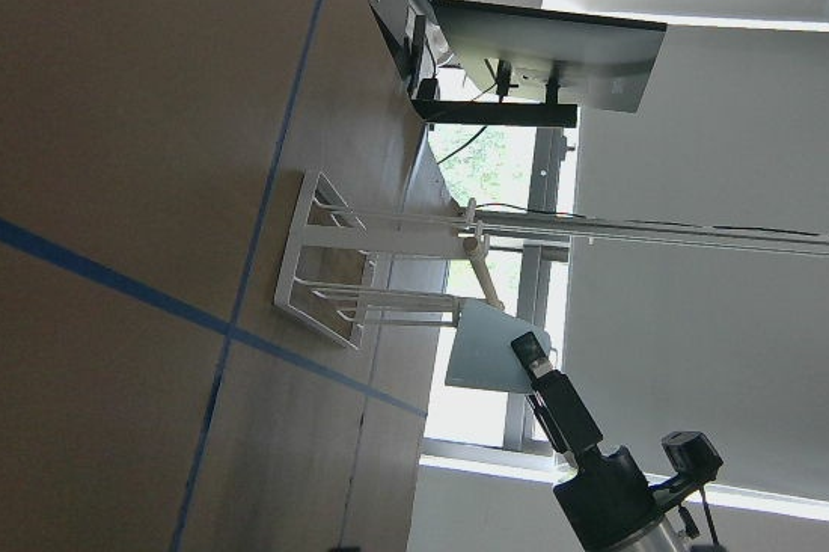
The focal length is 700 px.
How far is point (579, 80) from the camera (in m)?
1.169
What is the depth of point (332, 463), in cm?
80.1
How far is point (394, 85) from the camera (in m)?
0.919
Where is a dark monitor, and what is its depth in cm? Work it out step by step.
Pixel: (599, 58)
Edges: (449, 45), (652, 68)
Size in pixels = sqrt((652 - 449)**2 + (68 - 45)**2) = 204 px
True size ~ 31.2 cm
Distance = focal length * true size / size in pixels = 700 * 31.2 / 204 = 107.1 cm
